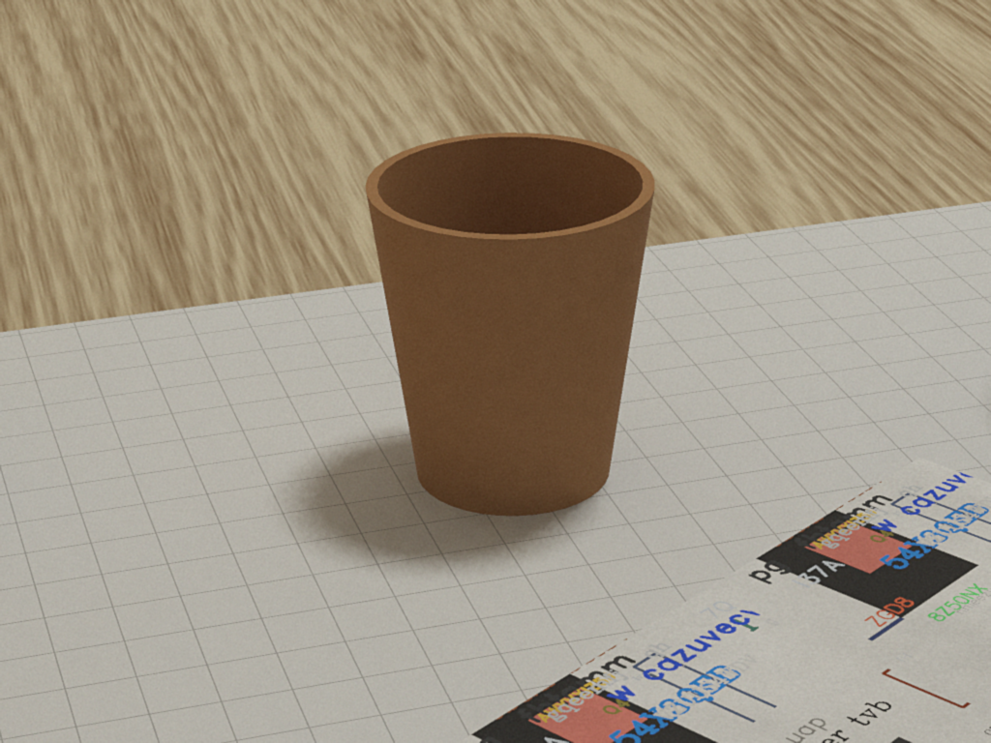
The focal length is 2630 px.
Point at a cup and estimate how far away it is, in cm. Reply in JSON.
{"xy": [511, 311], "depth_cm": 63.7}
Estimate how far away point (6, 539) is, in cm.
66.3
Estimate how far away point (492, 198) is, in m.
0.693
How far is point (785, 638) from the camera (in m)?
0.505
